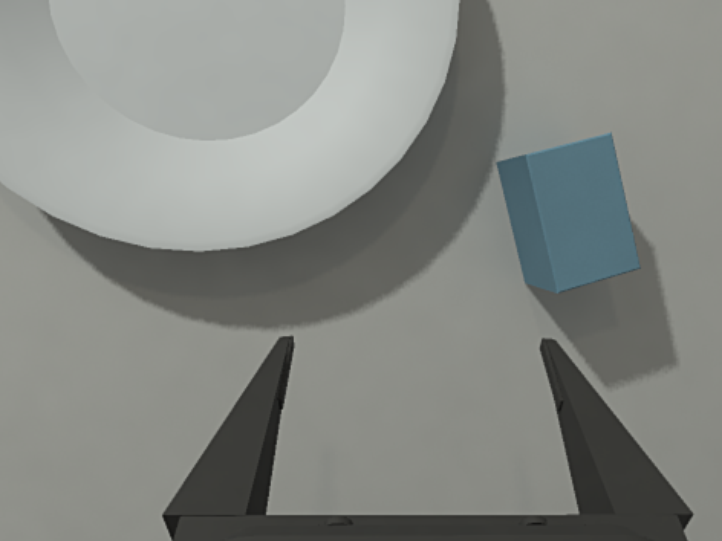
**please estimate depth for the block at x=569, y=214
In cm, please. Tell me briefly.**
In this image, the depth of the block at x=569, y=214 is roughly 19.6 centimeters.

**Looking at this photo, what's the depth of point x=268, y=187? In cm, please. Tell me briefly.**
The distance between the lens and point x=268, y=187 is 20.3 centimeters.

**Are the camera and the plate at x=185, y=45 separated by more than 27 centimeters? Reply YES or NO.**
NO.

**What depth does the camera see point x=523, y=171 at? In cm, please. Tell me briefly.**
Point x=523, y=171 sits 19.9 centimeters from the camera.

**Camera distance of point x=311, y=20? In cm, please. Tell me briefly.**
From the viewpoint of this photo, point x=311, y=20 is 20.8 centimeters away.

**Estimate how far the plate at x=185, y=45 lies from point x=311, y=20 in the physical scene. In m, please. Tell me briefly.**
The direct distance between point x=311, y=20 and the plate at x=185, y=45 works out to 0.045 meters.

